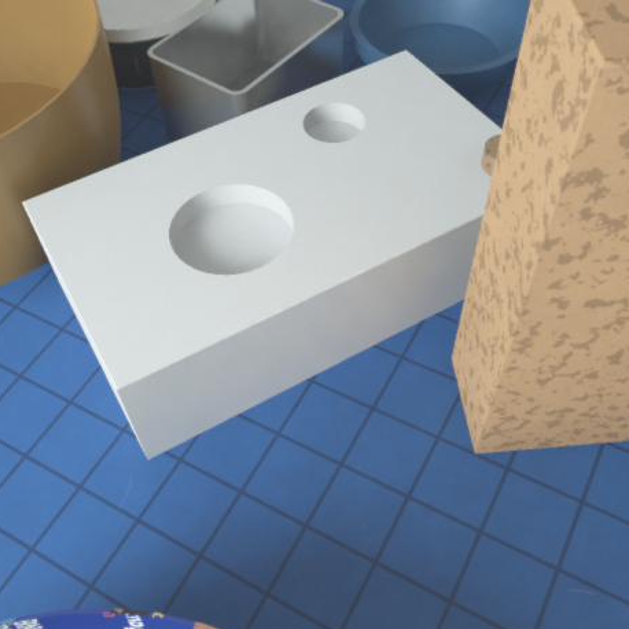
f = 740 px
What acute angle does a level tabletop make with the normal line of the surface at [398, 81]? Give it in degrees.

About 90 deg.

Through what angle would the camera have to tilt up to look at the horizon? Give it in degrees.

About 52 deg.

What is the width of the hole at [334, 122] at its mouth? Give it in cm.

About 2.5 centimetres.

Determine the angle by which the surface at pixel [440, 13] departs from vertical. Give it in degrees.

About 40 deg.

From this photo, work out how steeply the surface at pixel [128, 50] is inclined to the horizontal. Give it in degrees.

About 89 deg.

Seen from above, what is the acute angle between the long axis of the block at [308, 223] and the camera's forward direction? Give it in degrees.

About 61 deg.

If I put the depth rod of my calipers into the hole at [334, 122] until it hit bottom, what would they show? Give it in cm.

About 0.9 centimetres.

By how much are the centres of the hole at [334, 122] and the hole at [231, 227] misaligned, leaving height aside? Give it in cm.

About 6.7 centimetres.

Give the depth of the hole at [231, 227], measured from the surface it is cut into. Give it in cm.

About 0.9 centimetres.

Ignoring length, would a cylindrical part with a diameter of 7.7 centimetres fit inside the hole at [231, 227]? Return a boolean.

False

